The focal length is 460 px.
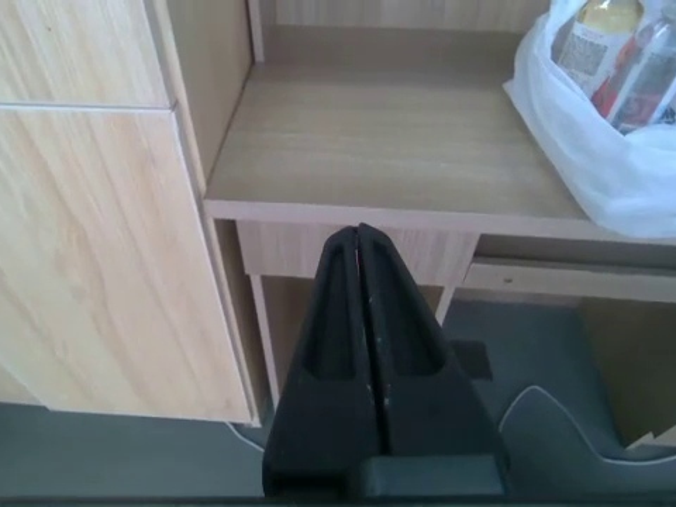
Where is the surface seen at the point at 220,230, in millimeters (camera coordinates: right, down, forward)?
(-135, -26, 531)

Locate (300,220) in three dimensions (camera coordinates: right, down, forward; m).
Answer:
(-0.038, -0.033, 0.485)

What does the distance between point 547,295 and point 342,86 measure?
2.575 ft

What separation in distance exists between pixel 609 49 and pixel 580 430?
0.770 metres

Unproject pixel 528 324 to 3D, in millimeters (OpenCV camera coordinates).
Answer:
(455, 171, 1127)

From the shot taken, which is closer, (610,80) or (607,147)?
(607,147)

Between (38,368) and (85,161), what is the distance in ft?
1.583

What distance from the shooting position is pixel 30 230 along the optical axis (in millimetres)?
505

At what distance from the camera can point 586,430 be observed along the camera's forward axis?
3.198ft

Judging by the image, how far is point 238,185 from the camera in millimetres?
489

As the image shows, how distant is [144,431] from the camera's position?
894 mm

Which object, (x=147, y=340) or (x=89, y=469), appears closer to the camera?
(x=147, y=340)

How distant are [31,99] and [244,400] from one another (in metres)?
0.578

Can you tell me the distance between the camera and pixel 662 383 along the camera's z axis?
0.860 metres

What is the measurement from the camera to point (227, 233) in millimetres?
552

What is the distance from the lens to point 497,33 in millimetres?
740

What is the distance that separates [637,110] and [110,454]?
993 mm

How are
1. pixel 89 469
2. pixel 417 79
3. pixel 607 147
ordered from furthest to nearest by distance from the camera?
pixel 89 469
pixel 417 79
pixel 607 147

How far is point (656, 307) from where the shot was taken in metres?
0.896

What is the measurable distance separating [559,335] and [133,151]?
3.368ft

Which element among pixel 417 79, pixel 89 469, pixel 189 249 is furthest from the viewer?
pixel 89 469

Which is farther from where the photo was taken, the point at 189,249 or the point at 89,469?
the point at 89,469

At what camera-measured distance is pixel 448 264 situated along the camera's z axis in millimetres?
550
